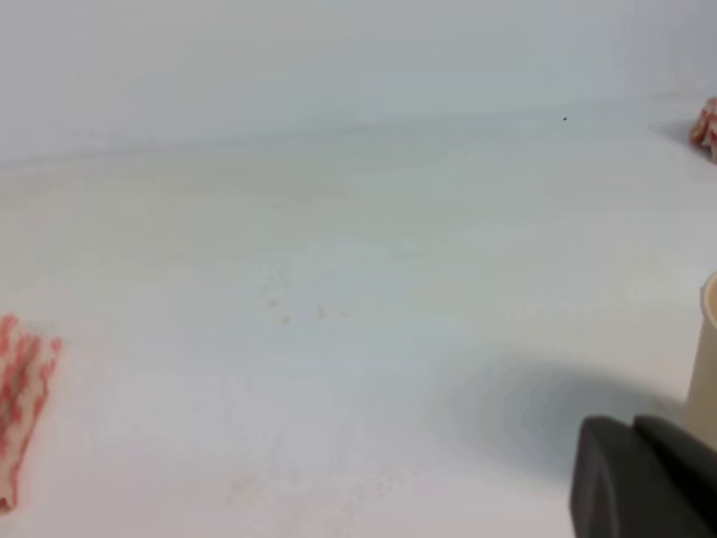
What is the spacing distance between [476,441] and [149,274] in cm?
27.5

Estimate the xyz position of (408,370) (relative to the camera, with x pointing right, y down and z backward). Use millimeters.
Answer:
(32, 70, -348)

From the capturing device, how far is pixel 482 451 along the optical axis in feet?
0.984

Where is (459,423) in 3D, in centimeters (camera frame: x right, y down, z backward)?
(5.8, 9.3, -31.5)

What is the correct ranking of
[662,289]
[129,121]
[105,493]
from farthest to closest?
[129,121], [662,289], [105,493]

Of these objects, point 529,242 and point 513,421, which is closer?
point 513,421

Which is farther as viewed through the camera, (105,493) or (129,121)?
(129,121)

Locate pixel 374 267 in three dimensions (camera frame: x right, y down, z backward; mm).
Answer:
(14, 6, -440)

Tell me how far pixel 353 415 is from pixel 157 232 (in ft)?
0.863

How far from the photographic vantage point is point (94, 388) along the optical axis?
335mm

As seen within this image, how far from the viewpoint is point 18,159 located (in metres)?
0.588

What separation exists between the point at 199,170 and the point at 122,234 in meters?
0.130

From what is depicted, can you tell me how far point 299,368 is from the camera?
1.145ft

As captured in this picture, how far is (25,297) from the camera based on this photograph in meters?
0.406

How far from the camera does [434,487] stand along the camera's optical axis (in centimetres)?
28.2

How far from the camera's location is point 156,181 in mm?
563

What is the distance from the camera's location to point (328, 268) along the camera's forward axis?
439 mm

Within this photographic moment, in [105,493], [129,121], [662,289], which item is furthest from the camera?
[129,121]

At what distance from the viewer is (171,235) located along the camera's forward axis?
0.478m

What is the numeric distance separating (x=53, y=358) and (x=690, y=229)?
511mm

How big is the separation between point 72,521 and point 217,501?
0.068 m

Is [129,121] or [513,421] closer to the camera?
[513,421]

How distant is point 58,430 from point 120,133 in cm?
37.9
